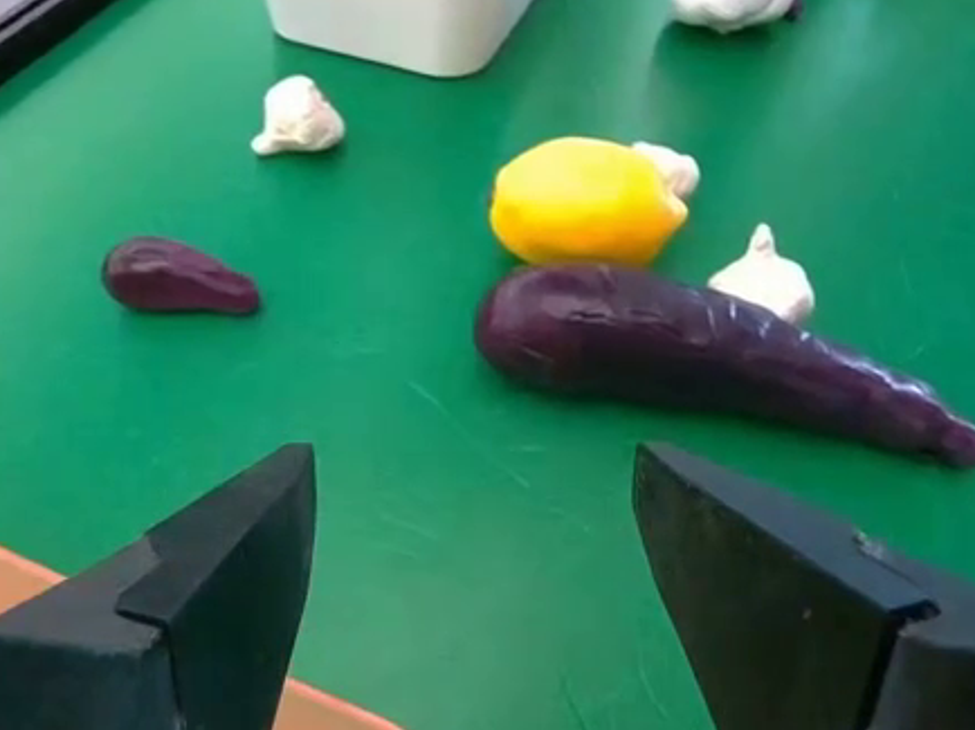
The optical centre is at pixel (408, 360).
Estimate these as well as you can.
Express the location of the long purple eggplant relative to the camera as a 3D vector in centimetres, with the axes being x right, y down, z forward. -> (9.1, -0.3, 23.0)
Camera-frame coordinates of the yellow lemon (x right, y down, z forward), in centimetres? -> (6.5, -5.7, 26.2)
